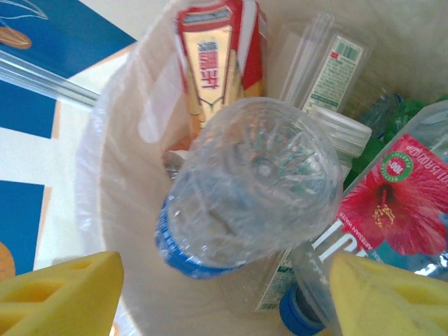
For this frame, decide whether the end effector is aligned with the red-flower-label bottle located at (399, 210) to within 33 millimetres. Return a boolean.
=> false
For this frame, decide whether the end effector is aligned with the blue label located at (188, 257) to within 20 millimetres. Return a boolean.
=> false
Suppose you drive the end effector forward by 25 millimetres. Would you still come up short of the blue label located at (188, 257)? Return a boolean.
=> true
